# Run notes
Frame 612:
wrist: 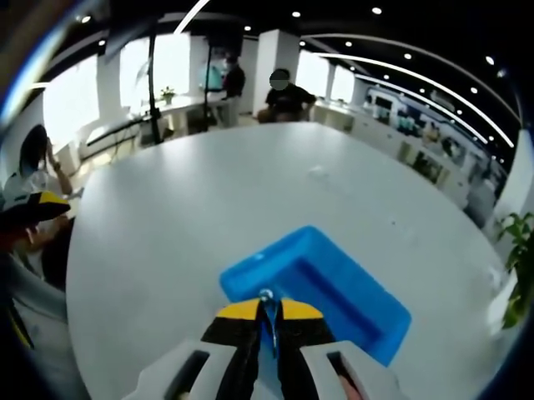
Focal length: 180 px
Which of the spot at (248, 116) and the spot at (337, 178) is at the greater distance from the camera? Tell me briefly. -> The spot at (248, 116) is the farther one.
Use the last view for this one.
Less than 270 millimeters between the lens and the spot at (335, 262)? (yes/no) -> yes
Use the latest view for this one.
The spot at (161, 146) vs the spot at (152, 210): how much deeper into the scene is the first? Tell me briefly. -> The spot at (161, 146) is 237 millimeters farther back.
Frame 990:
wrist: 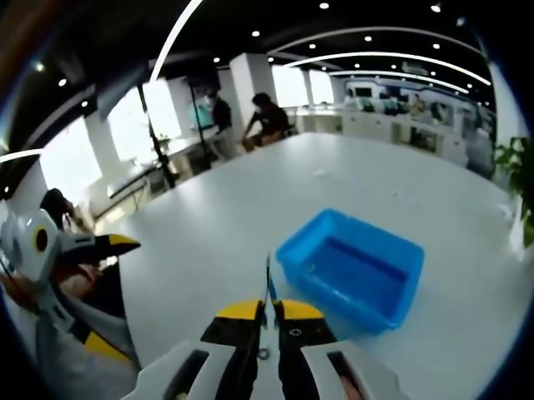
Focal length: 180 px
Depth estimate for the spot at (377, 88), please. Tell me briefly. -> About 3346 millimeters from the camera.
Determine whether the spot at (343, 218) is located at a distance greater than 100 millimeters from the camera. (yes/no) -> yes
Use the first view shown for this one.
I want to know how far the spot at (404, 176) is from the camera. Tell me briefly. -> Estimated at 530 millimeters.
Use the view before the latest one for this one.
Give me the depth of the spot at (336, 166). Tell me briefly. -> About 486 millimeters from the camera.
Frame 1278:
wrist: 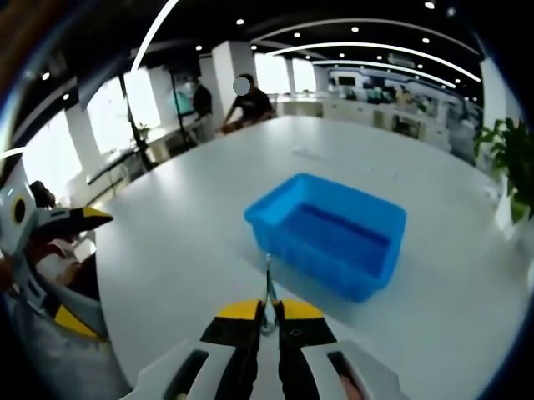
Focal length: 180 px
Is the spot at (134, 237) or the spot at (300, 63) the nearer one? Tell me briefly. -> The spot at (134, 237) is closer to the camera.
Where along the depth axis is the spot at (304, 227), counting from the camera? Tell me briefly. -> Maybe 248 millimeters.
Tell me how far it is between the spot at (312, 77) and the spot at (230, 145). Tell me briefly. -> Around 6199 millimeters, point to point.
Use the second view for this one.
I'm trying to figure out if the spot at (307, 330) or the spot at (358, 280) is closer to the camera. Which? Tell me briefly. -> Should be the spot at (307, 330).
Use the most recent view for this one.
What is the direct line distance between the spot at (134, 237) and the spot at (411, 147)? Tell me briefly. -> Around 907 millimeters.
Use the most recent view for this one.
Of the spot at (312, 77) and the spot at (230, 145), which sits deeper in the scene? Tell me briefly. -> The spot at (312, 77).
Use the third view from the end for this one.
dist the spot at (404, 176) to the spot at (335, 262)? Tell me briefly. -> Roughly 600 millimeters.
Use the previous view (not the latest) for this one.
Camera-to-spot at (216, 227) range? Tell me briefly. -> Maybe 378 millimeters.
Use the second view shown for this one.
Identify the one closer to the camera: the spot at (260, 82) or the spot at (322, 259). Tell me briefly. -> I'd say the spot at (322, 259).
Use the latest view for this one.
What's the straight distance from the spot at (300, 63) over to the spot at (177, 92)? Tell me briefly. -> Best guess: 5060 millimeters.
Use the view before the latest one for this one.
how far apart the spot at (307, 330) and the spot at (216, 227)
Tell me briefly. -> 340 millimeters
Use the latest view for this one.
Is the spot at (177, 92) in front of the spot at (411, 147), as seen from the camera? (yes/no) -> no
